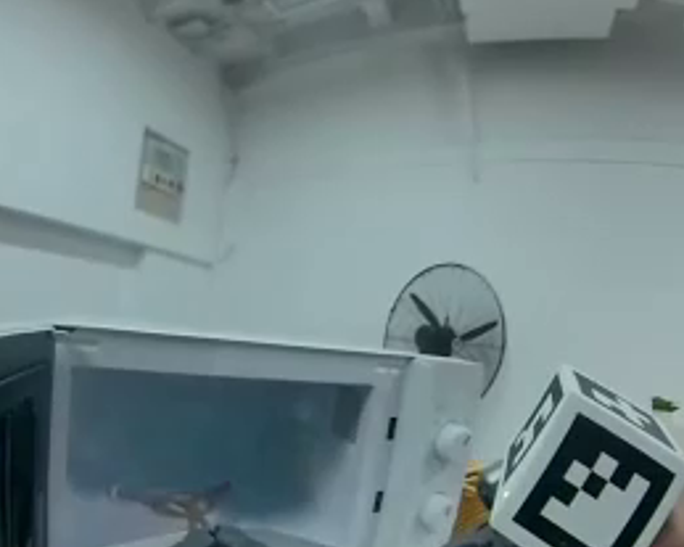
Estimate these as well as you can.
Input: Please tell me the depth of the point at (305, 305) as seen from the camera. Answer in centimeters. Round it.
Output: 266 cm
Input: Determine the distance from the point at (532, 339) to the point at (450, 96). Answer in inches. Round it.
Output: 61 in
